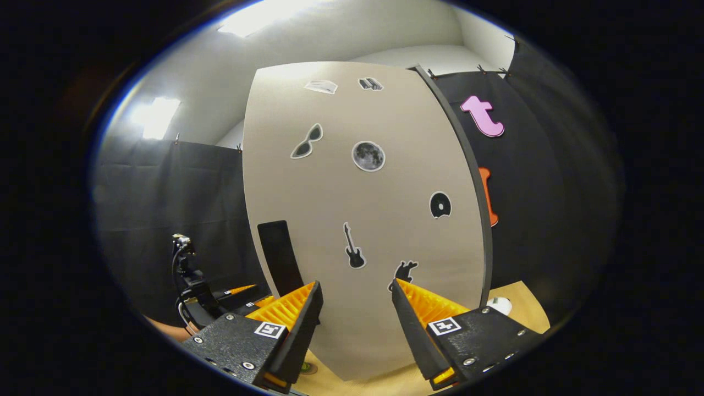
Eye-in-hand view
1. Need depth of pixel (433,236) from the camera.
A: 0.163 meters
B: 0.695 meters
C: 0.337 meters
A
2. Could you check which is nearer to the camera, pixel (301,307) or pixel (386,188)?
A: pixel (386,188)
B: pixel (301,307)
B
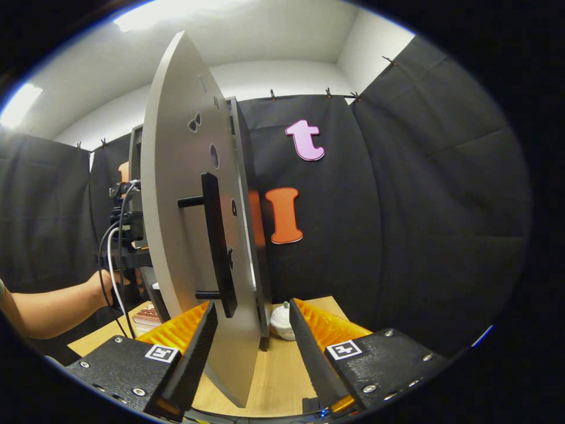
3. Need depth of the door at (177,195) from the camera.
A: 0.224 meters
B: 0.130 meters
B
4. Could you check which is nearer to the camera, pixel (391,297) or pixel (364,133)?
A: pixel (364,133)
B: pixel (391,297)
B
